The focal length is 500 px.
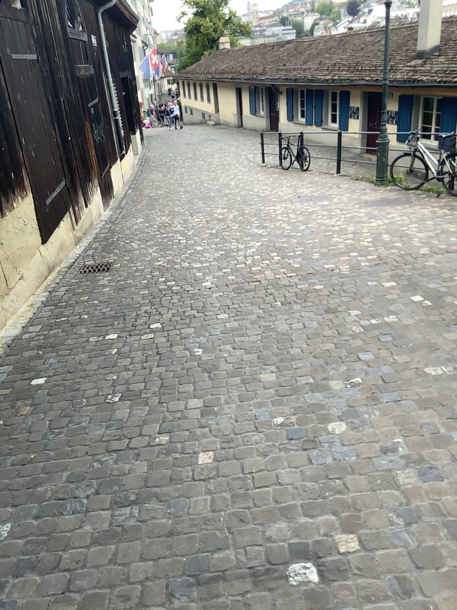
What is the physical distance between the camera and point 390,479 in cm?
206

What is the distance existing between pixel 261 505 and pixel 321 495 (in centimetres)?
24

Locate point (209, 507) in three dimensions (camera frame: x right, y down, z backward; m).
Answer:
(-0.07, 0.84, -2.04)

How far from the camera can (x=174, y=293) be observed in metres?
4.73

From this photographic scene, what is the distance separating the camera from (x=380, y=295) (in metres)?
4.03

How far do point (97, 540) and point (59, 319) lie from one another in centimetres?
275

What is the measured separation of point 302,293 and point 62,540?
9.33ft

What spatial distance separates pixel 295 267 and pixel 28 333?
250 centimetres

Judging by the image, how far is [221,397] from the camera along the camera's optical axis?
287 cm

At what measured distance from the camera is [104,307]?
4.55m

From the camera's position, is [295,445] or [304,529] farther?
[295,445]

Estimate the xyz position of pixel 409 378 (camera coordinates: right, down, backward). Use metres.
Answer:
(1.01, 0.45, -2.80)

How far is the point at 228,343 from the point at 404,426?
148 cm

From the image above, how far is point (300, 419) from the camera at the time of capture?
8.40 feet

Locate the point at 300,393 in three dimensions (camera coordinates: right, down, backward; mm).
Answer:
(403, 527, -2811)

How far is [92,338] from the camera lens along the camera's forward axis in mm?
3918

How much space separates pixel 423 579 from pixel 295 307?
256 centimetres

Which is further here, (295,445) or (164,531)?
(295,445)

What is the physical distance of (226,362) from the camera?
3303mm

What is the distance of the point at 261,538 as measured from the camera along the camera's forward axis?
73.0 inches
